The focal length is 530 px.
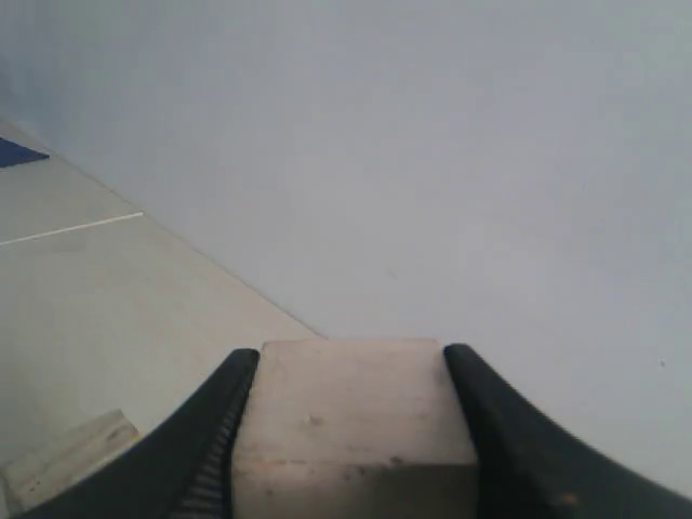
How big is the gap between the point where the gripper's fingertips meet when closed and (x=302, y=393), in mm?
28

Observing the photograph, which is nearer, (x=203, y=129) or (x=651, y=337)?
(x=651, y=337)

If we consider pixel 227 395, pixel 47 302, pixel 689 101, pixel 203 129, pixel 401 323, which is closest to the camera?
pixel 227 395

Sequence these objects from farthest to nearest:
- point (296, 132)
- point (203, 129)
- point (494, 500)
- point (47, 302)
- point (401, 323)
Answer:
point (203, 129), point (47, 302), point (296, 132), point (401, 323), point (494, 500)

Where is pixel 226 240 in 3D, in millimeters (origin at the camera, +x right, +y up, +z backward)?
(-166, -2, -749)

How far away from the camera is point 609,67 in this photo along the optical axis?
1.109 feet

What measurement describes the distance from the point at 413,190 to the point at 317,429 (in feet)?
1.37

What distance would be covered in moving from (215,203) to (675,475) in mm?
592

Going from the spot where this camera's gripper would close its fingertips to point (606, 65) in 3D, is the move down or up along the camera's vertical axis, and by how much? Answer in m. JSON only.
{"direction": "up", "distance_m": 0.143}

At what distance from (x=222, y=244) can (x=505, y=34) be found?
0.50 metres

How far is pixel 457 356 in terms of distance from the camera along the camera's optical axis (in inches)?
4.13

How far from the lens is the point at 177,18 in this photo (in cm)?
69.4

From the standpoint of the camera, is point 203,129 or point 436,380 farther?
point 203,129

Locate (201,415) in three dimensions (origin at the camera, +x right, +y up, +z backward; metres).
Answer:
(-0.022, -0.027, -0.083)

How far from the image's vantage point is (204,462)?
0.07 metres

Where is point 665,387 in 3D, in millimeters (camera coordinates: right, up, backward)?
(219, -101, -368)

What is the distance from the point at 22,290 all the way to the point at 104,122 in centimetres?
37.3

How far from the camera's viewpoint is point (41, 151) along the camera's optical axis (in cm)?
113.3

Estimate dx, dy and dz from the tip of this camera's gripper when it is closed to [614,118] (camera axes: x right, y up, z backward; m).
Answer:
(0.172, 0.111, -0.225)

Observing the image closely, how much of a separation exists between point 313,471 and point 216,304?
2.090 feet

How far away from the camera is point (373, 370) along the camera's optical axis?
10.2 centimetres

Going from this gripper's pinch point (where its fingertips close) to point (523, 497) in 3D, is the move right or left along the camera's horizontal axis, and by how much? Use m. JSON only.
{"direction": "right", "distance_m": 0.021}

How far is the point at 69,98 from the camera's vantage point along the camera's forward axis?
3.289 feet

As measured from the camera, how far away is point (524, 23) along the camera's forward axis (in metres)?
0.37

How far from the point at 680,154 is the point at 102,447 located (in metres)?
0.35

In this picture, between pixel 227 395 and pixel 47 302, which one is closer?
pixel 227 395

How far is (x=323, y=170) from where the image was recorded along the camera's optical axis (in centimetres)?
56.8
